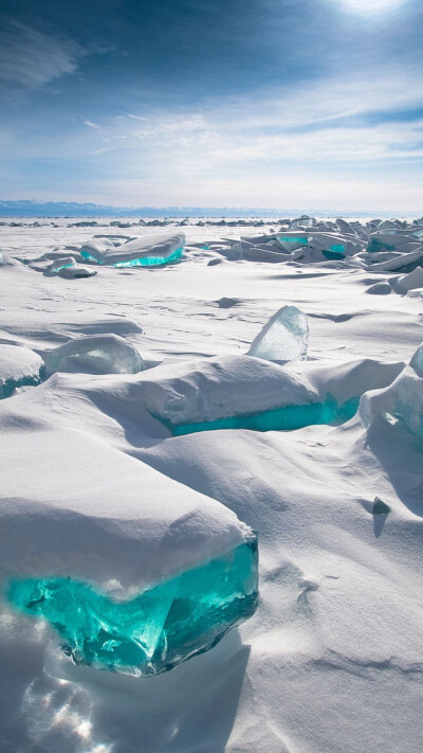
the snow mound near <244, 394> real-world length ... 152.7 cm
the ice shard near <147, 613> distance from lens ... 182.8 cm
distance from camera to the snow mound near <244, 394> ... 303.5 cm
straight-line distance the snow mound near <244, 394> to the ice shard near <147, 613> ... 137.2 cm
